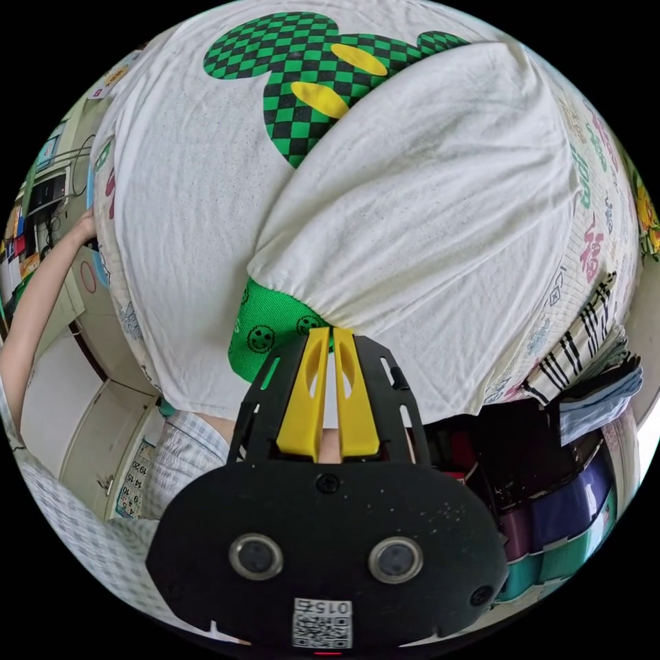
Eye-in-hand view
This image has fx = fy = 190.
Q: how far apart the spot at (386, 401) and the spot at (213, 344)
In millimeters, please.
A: 208
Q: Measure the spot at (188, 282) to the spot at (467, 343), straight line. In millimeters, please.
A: 322
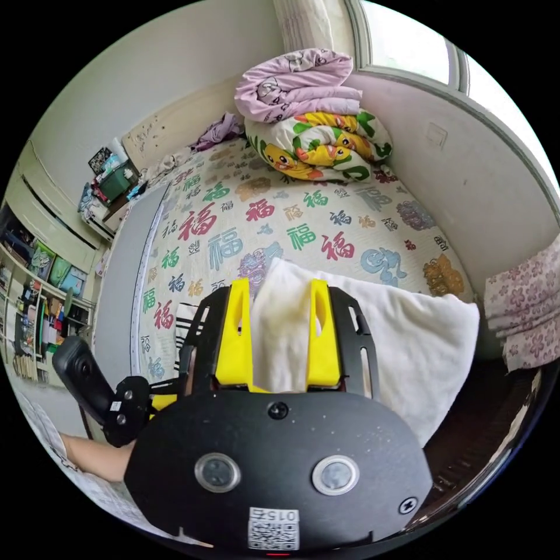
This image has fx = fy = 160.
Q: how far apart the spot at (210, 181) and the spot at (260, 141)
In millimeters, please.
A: 454
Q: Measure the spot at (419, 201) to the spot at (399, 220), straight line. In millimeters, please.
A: 257
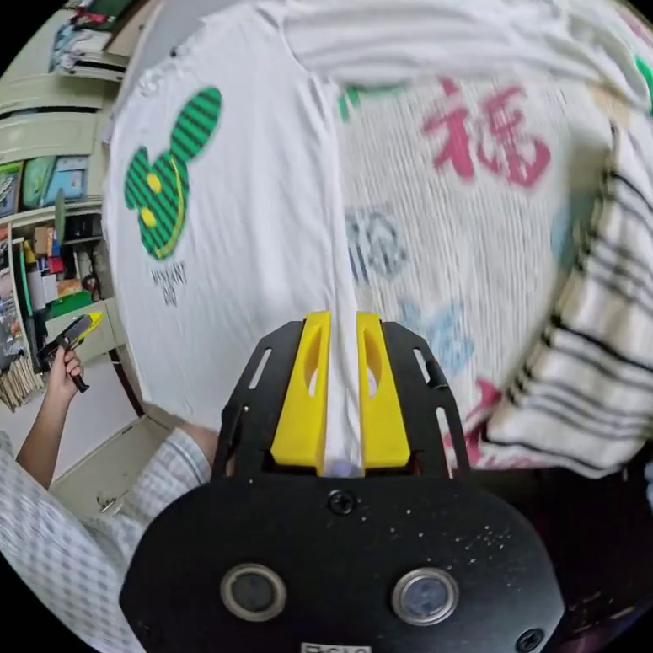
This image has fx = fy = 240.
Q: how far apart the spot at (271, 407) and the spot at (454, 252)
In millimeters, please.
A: 190
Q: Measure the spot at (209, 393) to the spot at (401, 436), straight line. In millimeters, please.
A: 383
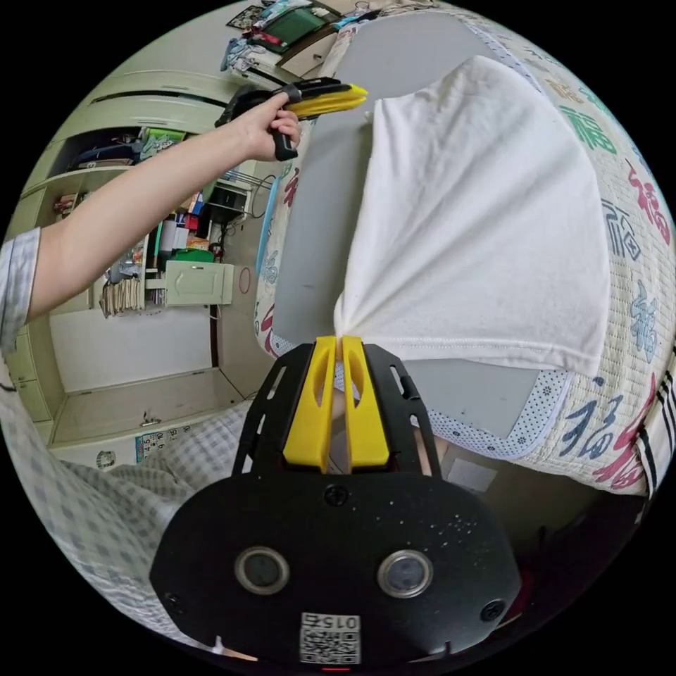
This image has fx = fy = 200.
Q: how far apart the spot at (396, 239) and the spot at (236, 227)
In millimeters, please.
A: 2136
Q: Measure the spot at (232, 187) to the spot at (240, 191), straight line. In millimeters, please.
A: 94
